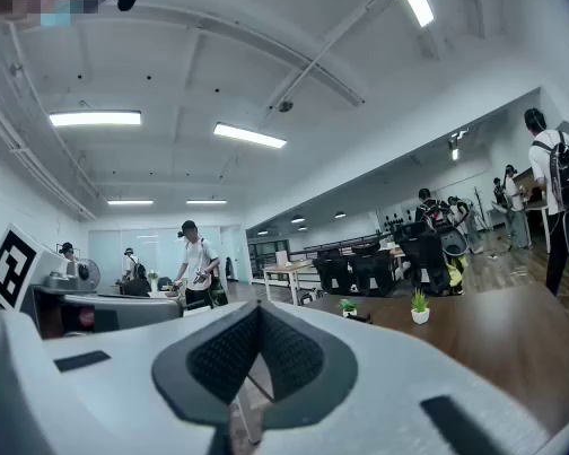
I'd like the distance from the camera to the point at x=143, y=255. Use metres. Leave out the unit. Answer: 4.27
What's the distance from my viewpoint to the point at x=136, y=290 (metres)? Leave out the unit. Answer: 1.22
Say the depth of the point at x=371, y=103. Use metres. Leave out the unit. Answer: 2.52
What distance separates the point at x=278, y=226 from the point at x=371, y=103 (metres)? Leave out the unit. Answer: 4.57
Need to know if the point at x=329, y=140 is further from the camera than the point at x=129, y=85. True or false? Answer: True
